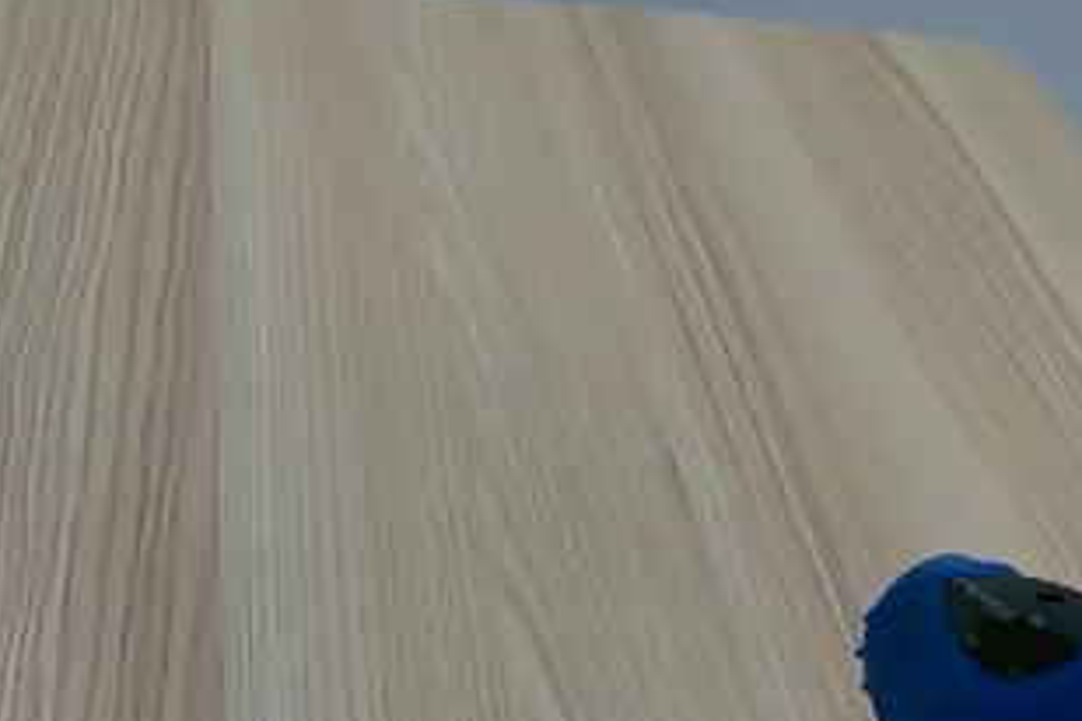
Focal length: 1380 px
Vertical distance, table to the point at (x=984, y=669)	20 centimetres
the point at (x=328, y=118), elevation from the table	0 centimetres
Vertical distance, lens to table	27 centimetres
